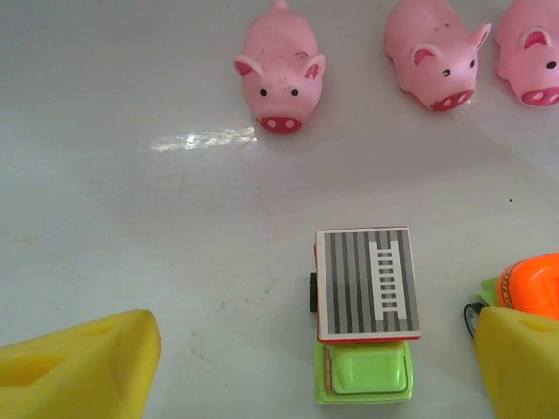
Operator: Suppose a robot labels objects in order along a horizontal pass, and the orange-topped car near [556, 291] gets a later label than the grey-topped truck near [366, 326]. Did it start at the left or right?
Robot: left
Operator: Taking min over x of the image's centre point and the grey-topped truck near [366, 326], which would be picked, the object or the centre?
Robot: the centre
